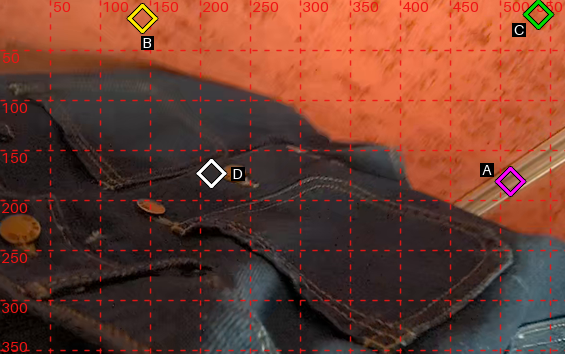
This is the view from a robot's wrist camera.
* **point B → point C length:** 49.4 cm.
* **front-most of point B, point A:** Point B.
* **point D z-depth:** 27.0 cm.
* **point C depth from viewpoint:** 62.1 cm.
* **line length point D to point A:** 80.0 cm.
